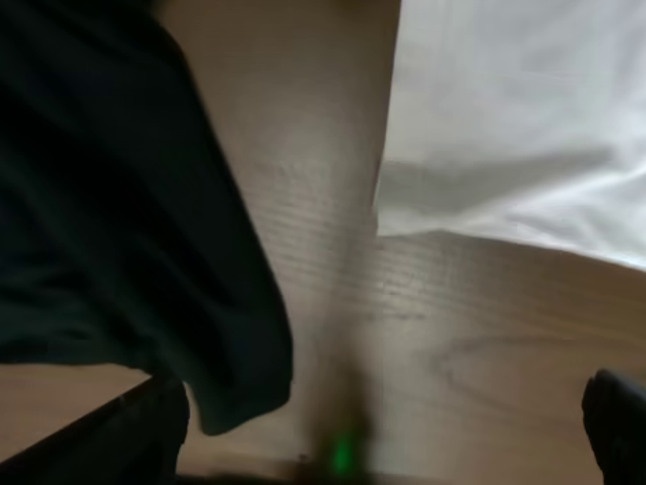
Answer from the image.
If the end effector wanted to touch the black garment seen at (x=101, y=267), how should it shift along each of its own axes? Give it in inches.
Shift 5.3 inches left, 1.5 inches down and 4.5 inches forward.

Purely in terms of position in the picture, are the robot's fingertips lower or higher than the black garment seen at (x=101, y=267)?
In the picture, the robot's fingertips appear lower than the black garment seen at (x=101, y=267).

